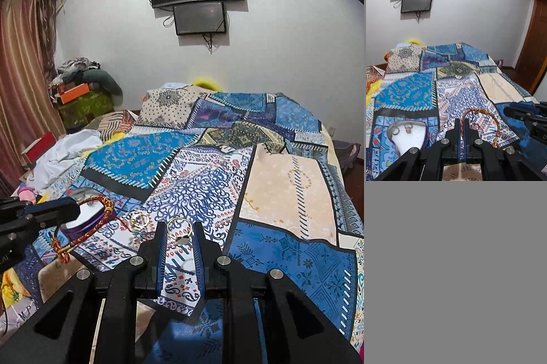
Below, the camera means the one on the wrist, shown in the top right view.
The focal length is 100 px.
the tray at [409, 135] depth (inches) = 7.7
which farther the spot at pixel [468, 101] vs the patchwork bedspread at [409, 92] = patchwork bedspread at [409, 92]
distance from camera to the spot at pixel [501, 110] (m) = 0.258
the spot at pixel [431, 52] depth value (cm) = 70.8
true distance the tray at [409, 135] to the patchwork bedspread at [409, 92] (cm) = 17.4
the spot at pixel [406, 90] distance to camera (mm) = 335
